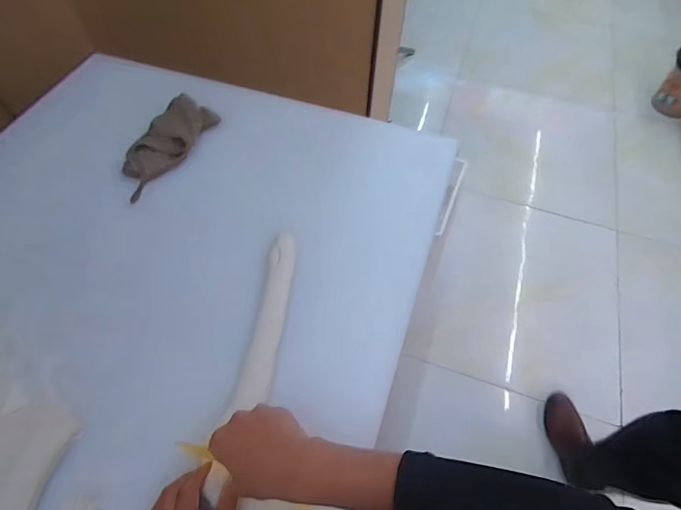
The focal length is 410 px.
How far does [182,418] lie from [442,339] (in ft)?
3.34

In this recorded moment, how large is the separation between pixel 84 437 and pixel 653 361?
157.6 centimetres

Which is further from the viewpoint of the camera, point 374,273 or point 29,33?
point 29,33

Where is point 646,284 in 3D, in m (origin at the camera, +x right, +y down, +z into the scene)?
(1.135, 0.108, 1.523)

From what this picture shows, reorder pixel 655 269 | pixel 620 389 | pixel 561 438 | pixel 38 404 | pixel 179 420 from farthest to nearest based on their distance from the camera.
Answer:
1. pixel 655 269
2. pixel 620 389
3. pixel 561 438
4. pixel 179 420
5. pixel 38 404

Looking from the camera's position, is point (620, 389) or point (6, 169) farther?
point (620, 389)

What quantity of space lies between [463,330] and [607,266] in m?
0.59

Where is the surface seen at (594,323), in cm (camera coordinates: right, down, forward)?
(85.5, 23.0, 137.9)

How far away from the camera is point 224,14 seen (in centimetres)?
119.0

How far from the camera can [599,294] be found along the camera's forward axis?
1.41 m

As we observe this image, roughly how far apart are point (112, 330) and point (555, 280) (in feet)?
4.44

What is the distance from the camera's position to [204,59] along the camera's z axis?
130.1cm

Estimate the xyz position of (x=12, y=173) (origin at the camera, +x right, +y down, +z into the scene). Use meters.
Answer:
(-0.460, -0.115, 0.575)

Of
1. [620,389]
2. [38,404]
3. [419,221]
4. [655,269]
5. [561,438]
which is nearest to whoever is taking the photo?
[38,404]

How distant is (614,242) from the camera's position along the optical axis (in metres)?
1.56

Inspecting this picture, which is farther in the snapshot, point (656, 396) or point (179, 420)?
point (656, 396)

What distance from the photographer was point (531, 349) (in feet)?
4.52

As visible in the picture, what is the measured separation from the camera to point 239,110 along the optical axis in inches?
30.83

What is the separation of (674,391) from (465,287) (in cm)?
69.1

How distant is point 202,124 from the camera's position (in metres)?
0.76

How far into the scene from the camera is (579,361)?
4.392 ft

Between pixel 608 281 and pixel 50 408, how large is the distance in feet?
5.35

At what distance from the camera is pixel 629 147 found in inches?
74.12
